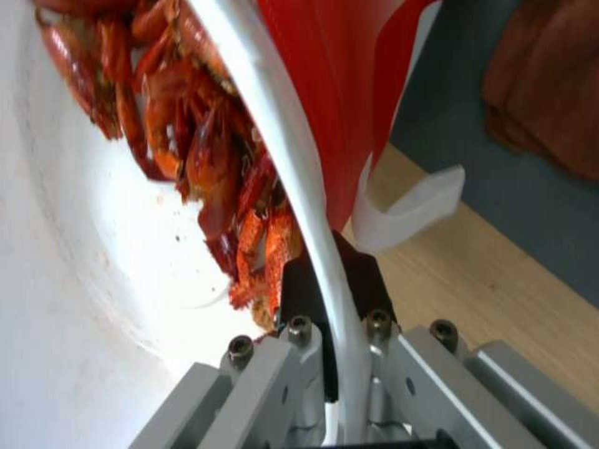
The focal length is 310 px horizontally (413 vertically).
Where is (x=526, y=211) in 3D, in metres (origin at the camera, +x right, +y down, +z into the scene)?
(0.262, -0.015, 0.346)

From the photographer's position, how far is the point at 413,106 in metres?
0.390

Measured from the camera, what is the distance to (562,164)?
0.300 meters

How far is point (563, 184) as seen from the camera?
1.026 feet

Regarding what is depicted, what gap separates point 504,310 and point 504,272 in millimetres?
48

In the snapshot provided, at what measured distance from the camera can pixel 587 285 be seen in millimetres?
332

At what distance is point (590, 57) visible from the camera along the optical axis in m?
0.253

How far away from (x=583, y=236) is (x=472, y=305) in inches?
6.13

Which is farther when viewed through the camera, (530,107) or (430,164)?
(430,164)

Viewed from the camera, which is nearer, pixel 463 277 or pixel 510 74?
pixel 510 74

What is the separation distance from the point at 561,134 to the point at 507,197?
0.080 m

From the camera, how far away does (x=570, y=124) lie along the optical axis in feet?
0.911

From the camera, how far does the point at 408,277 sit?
51.0 cm

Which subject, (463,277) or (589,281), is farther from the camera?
(463,277)

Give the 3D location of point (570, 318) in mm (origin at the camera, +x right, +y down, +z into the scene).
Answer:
(323, 79, 358)

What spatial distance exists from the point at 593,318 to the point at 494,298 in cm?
9.8

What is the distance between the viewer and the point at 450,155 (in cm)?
38.2

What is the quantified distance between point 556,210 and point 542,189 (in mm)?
22

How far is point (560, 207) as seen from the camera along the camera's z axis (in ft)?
1.055

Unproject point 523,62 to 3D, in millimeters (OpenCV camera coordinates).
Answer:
(214, -119, 285)

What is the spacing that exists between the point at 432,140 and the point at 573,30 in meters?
0.154
